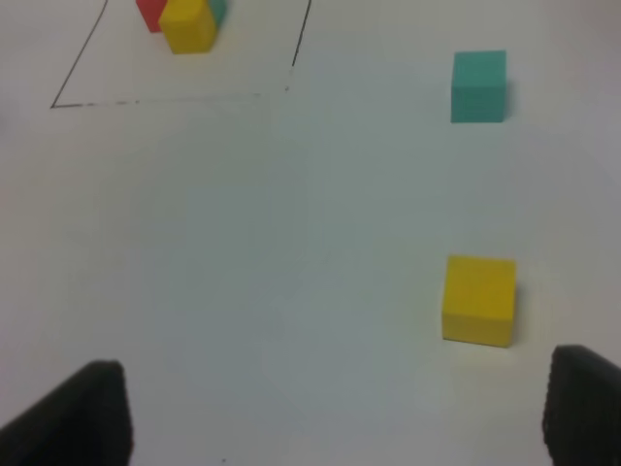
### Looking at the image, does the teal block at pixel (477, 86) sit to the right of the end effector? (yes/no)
Yes

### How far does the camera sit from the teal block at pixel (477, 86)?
45.0 centimetres.

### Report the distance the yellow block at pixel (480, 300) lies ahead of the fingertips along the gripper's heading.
20.6 centimetres more.

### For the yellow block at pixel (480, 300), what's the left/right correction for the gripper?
My estimate is 10.3 centimetres to the right.

